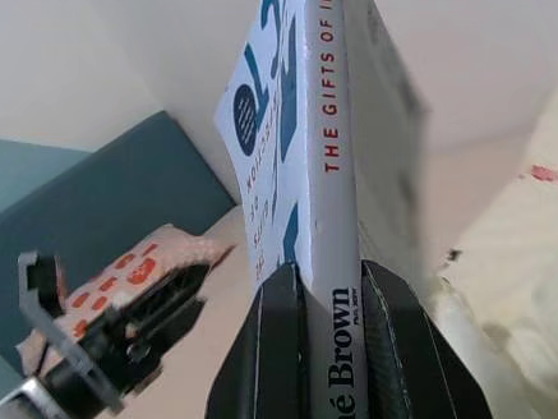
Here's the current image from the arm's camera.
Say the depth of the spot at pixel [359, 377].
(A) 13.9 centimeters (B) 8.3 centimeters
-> B
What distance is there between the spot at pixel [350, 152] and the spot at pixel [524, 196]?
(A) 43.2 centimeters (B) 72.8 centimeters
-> B
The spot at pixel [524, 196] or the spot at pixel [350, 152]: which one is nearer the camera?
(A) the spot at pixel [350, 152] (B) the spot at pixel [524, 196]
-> A
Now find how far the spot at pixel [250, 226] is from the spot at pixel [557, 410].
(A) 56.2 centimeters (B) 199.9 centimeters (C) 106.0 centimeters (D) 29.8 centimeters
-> D
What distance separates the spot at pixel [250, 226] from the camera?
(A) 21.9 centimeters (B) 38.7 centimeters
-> A
